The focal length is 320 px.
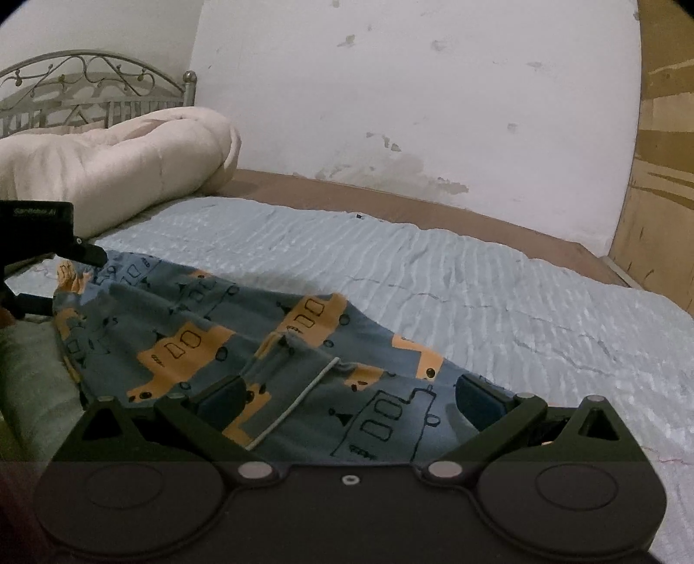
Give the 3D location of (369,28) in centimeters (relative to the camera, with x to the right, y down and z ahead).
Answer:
(7.9, -119.9, 107.1)

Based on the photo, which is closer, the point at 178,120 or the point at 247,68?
the point at 178,120

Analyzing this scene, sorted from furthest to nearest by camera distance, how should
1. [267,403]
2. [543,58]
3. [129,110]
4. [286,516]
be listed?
[129,110]
[543,58]
[267,403]
[286,516]

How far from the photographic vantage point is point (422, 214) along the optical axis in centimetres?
101.5

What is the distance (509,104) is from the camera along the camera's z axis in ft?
3.428

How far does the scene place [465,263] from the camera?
1.478ft

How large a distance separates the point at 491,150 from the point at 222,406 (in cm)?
137.6

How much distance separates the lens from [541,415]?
79mm

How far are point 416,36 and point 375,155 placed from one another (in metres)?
0.597

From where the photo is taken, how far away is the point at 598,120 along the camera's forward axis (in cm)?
92.0

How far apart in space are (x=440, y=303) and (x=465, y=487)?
29.8cm

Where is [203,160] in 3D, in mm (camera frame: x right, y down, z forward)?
(-373, -355, 716)

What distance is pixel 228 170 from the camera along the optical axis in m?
0.870

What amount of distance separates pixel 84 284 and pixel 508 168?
4.563 feet

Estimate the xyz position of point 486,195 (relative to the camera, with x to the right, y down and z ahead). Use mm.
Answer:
(558, -438, 1233)

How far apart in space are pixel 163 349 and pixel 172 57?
1.910 metres

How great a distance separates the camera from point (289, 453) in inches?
5.54

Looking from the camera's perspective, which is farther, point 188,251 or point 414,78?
point 414,78

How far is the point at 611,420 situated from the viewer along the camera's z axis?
6.5cm

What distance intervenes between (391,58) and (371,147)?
43.0 centimetres

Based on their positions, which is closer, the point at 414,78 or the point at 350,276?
the point at 350,276

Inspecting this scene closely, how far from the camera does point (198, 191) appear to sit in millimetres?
812

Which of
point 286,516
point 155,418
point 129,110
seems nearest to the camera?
point 286,516
